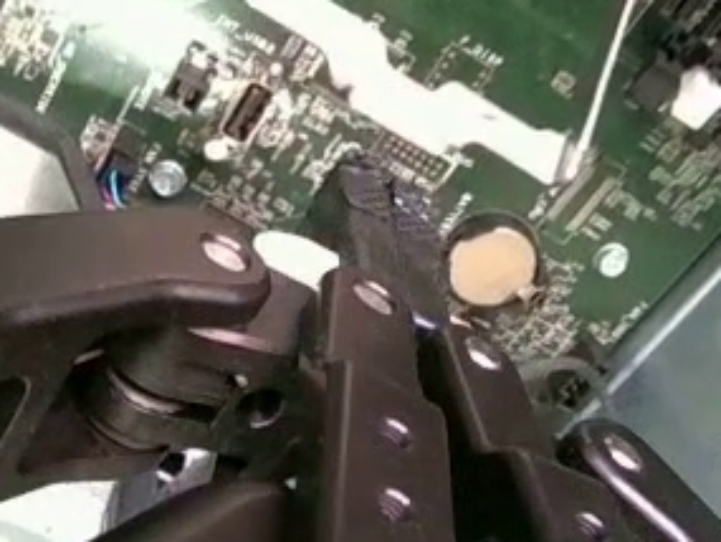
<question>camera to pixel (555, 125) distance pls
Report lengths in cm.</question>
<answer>21.5</answer>
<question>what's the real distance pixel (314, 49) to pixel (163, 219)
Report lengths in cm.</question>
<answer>10.1</answer>
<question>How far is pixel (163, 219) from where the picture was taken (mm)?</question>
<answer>114</answer>
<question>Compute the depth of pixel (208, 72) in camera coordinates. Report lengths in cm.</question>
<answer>20.8</answer>
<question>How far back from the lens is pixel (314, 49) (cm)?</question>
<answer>20.6</answer>
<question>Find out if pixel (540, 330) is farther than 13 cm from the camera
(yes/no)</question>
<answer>yes</answer>
